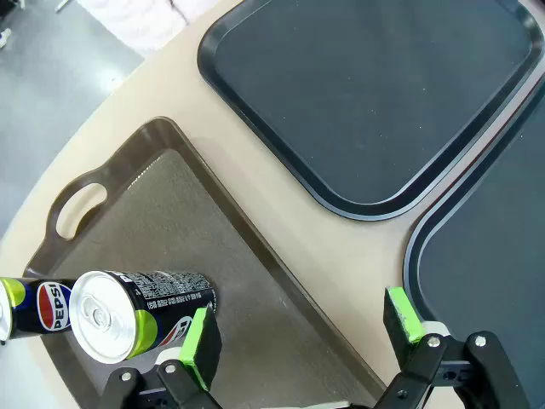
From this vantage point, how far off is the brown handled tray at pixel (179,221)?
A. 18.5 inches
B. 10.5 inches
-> B
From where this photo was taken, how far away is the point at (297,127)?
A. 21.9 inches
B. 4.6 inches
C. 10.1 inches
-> C
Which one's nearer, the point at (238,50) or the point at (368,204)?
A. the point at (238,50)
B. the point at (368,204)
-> B
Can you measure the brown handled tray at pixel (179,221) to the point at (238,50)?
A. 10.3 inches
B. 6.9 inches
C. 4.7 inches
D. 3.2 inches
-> B
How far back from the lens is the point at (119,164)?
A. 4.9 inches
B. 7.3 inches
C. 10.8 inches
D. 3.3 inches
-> C
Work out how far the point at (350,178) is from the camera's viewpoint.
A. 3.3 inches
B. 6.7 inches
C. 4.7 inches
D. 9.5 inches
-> D
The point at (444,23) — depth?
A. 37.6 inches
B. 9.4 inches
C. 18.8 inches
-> B
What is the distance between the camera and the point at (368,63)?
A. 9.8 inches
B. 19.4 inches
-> A
